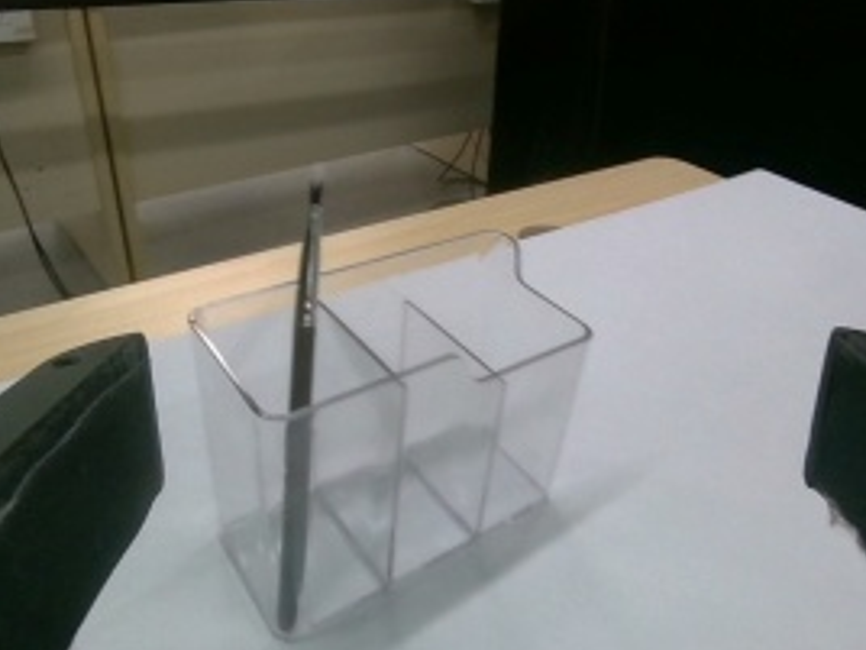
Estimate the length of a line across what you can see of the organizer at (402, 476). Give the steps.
Actual size: about 11.1 cm
Opposite edges: (359, 266), (439, 556)
Size in pixels = sqrt((439 - 359)^2 + (556 - 266)^2) = 301 px
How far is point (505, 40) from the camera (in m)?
1.367
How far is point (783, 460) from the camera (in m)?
0.326
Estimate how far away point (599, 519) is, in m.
0.291
